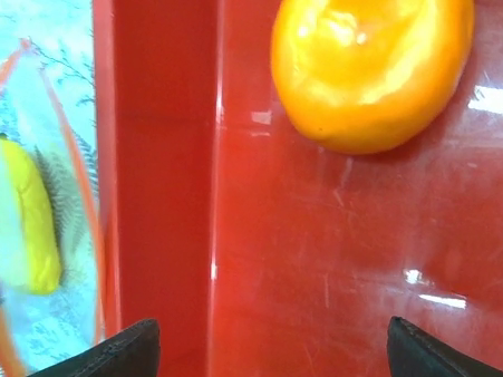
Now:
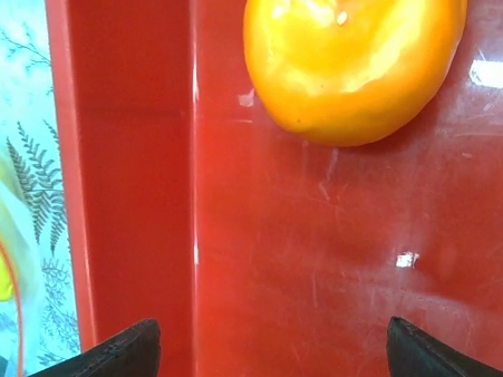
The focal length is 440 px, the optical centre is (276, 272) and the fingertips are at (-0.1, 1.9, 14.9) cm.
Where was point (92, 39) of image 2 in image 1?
[131, 53]
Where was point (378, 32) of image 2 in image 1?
[394, 52]
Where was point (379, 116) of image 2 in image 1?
[393, 126]
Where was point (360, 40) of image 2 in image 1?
[378, 58]
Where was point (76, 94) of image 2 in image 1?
[116, 100]
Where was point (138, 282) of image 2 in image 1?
[161, 282]
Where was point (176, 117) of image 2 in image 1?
[202, 127]
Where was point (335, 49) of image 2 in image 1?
[354, 66]
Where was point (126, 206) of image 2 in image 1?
[153, 210]
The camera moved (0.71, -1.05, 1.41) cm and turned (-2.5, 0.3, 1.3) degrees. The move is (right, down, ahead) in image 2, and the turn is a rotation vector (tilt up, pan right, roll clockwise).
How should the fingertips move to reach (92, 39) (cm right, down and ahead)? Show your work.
In image 1: (131, 53)
Lens distortion: small
With the camera's turn undone = (131, 53) rotated by (2.5, -0.3, -1.3) degrees = (120, 32)
Parallax in x = 120 − 92 = 28 px
Pixels from centre = 120 − 276 = -156 px
Depth = (focal length × move right − pixels from centre × move ahead) ÷ parallax = (440 × 0.71 − (-156) × 1.41) ÷ 28 = (312.4 − (-219.96)) ÷ 28 = 532.36 ÷ 28 = 19.0 cm
Right of the camera ≈ -8.1 cm
Down from the camera ≈ -10.2 cm
Offset = (right, down, depth) − fingertips = (-8.1, -10.2, 19.0) − (-0.1, 1.9, 14.9) = (-8.0, -12.1, 4.1) cm
Between the fingers? no
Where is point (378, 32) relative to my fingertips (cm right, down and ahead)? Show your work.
In image 1: (394, 52)
Lens distortion: small
With the camera's turn undone = (394, 52) rotated by (2.5, -0.3, -1.3) degrees = (389, 25)
Parallax in x = 389 − 378 = 11 px
Pixels from centre = 389 − 276 = 113 px
Depth = (focal length × move right − pixels from centre × move ahead) ÷ parallax = (440 × 0.71 − 113 × 1.41) ÷ 11 = (312.4 − 159.33) ÷ 11 = 153.07 ÷ 11 = 13.9 cm
Right of the camera = (x − centre x) × depth ÷ focal length = (378 − 276) × 13.9 ÷ 440 = 3.2 cm
Down from the camera = (y − centre y) × depth ÷ focal length = (32 − 272) × 13.9 ÷ 440 = -7.6 cm
Offset = (right, down, depth) − fingertips = (3.2, -7.6, 13.9) − (-0.1, 1.9, 14.9) = (3.3, -9.5, -1.0) cm
Between the fingers? no
